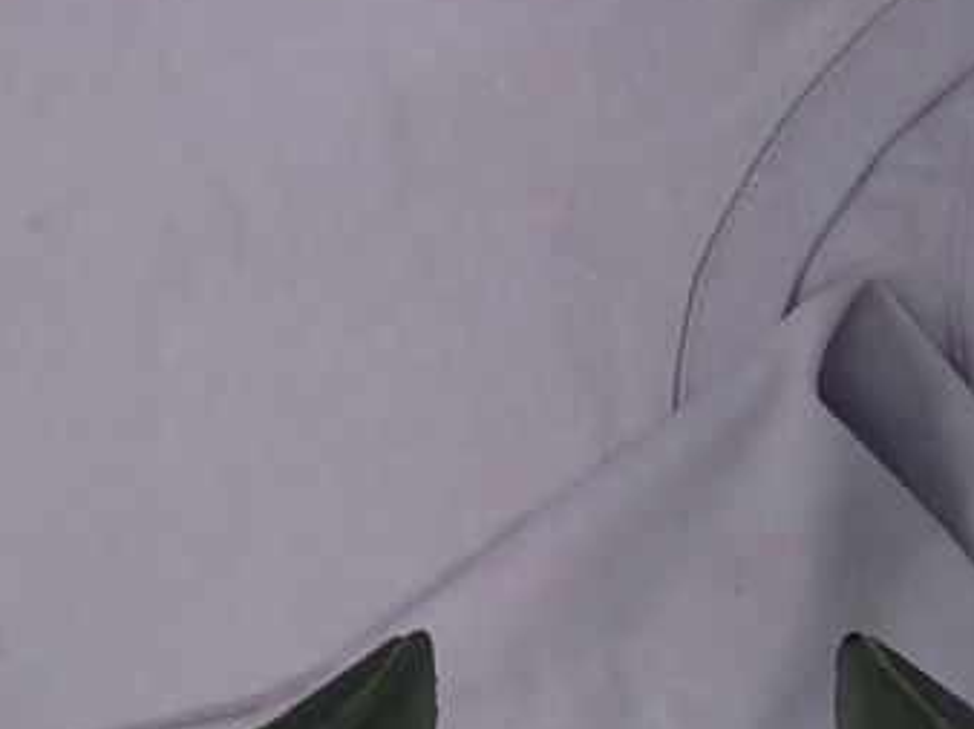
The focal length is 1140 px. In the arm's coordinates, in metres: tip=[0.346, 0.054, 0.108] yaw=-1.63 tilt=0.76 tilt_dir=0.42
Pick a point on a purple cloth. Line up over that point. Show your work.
Purple cloth: pixel (269, 243)
Going straight down, the gripper lands at: (826, 519)
Error right in the picture ≈ -0.138 m
Error up in the picture ≈ 0.058 m
Picture right, in the arm's axes = (cos(yaw), sin(yaw)) = (cos(-1.63), sin(-1.63)) = (-0.059, -0.998)
Picture up, in the arm's axes = (-sin(yaw), cos(yaw)) = (0.998, -0.059)
Move = error right × picture right + error up × picture up = -0.138 × (-0.059, -0.998) + 0.058 × (0.998, -0.059) = (0.066, 0.134) m
Target = tip + move = (0.346, 0.054) + (0.066, 0.134) = (0.412, 0.188) m
Length of the move = √(0.066² + 0.134²) = 0.149 m
Lined up already (within 0.02 m)? 0.149 ≥ 0.02, so no
